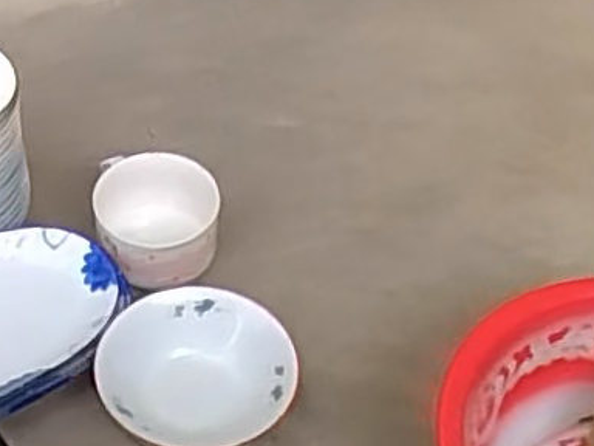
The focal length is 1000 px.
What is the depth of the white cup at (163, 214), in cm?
104.5
